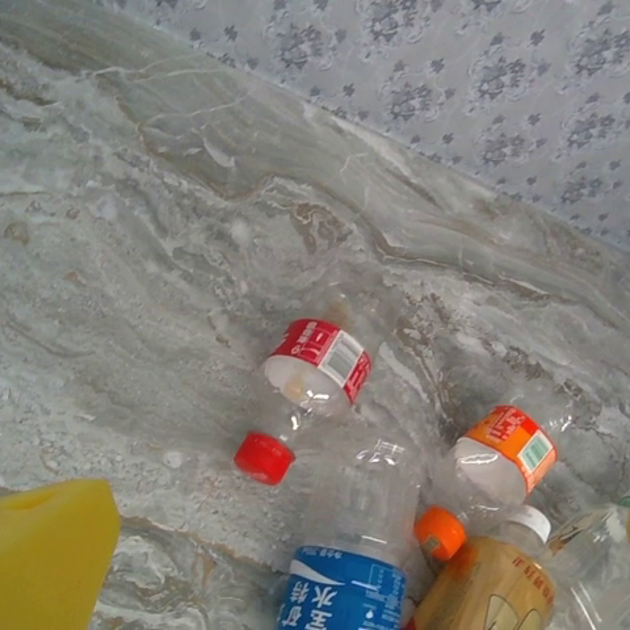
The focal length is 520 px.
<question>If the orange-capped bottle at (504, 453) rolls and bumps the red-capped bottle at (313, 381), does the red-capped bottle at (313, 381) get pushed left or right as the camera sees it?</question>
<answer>Left</answer>
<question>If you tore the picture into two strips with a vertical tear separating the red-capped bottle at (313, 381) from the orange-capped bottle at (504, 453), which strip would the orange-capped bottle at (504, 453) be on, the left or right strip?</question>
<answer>Right</answer>
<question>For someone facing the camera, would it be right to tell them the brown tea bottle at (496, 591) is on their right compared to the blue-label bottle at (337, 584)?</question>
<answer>No</answer>
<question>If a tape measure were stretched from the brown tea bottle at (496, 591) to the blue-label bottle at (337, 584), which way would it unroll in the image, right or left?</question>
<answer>Left</answer>
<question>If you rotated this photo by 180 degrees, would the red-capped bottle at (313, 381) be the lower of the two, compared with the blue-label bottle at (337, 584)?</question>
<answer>Yes</answer>
